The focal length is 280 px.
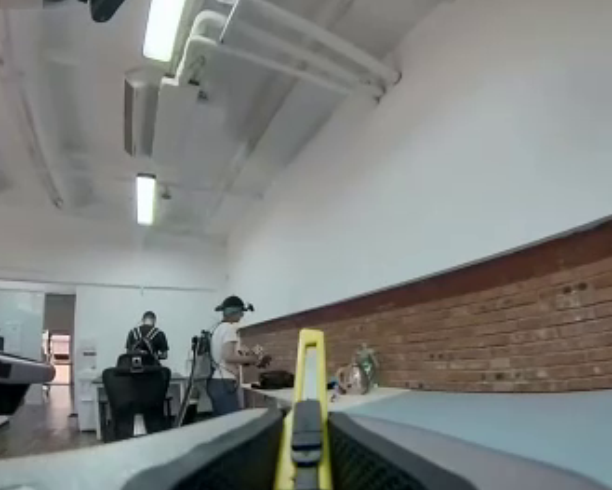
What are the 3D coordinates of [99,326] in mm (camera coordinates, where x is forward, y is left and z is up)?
(3442, 3010, -1123)

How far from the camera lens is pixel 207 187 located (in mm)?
3463

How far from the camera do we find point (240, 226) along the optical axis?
426.8 cm

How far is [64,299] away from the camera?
3648 mm

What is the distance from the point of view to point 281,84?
2232 millimetres

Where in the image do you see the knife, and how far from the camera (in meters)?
[302, 412], 0.099 meters

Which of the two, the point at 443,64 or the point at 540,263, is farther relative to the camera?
the point at 443,64

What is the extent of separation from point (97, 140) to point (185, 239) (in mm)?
2174

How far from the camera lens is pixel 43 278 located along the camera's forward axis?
331.3 centimetres

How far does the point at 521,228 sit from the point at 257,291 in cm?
296.6

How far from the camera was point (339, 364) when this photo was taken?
85.71 inches

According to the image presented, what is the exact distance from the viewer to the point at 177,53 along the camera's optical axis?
1.565 m

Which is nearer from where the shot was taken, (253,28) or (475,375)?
(475,375)

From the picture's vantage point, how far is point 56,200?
3549mm

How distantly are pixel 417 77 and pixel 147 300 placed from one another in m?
4.293

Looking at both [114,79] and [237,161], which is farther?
[237,161]

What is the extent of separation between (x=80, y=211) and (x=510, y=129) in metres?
5.330

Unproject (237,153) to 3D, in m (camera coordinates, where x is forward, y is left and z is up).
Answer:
(3.054, 0.754, 1.019)
